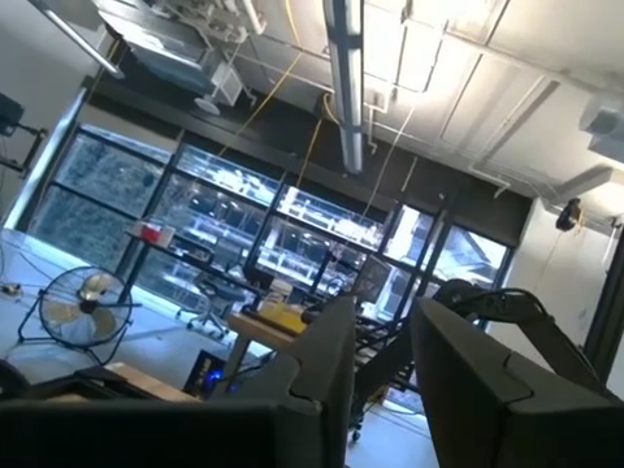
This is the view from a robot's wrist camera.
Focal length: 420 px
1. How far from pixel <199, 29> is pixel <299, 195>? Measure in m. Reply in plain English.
The straight-line distance between pixel <299, 195> and pixel <199, 29> is 1.89 metres.
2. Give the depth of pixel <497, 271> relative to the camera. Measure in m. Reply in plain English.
The camera is separated from pixel <497, 271> by 4.35 metres.
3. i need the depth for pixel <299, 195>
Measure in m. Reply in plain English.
The distance from the camera to pixel <299, 195> is 4.74 metres.
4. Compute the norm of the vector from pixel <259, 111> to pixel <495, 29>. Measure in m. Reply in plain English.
Measured in 3D, the distance from pixel <259, 111> to pixel <495, 29> is 2.90 metres.
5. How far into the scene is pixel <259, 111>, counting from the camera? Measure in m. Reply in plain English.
Measured from the camera, pixel <259, 111> is 4.92 metres away.
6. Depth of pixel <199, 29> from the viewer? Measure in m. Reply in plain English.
The image puts pixel <199, 29> at a depth of 4.10 metres.
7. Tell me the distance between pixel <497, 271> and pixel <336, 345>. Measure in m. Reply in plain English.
A string stretched from pixel <497, 271> to pixel <336, 345> would measure 4.73 metres.
